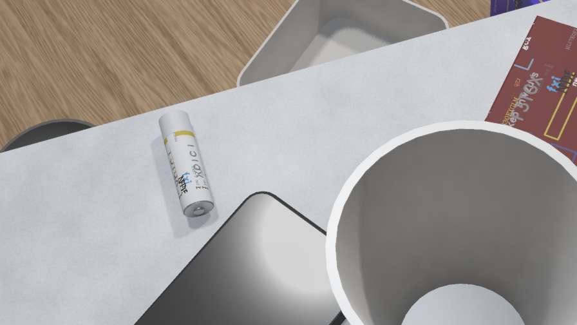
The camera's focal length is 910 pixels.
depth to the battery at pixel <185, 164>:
0.407 meters
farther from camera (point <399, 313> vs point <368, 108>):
point <368, 108>
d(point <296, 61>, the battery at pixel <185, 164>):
0.435 meters
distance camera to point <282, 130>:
0.424 meters
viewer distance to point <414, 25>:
0.782 meters
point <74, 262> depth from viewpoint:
0.411 meters
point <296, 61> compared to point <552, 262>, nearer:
point <552, 262>
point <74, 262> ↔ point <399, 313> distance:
0.149 meters
